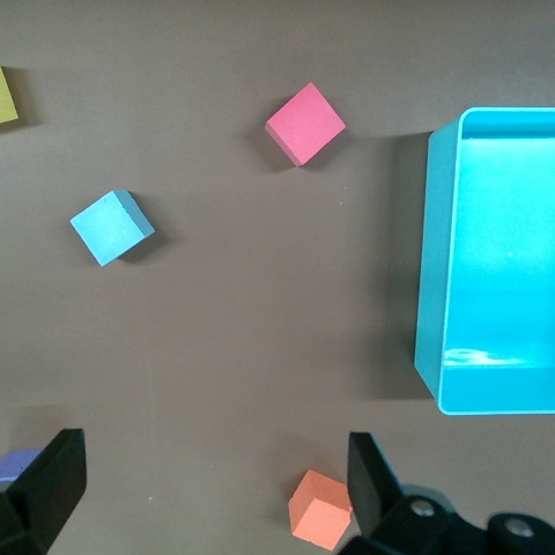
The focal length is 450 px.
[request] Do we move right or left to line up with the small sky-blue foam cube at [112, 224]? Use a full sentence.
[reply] Compared with the jaws, the small sky-blue foam cube at [112, 224] is off to the left.
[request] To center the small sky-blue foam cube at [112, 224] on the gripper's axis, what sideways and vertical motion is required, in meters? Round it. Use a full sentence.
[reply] Aligning the claw with the small sky-blue foam cube at [112, 224] in the gripper frame takes 0.14m to the left and 0.08m up.
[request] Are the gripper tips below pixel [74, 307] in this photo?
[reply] Yes.
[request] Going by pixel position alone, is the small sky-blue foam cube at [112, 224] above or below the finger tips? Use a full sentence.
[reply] In the picture, the small sky-blue foam cube at [112, 224] is above the finger tips.
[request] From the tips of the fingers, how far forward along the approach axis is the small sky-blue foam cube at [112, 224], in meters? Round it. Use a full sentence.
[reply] Along the gripper's pointing direction, the small sky-blue foam cube at [112, 224] lies ahead of the fingertips by 0.34m.
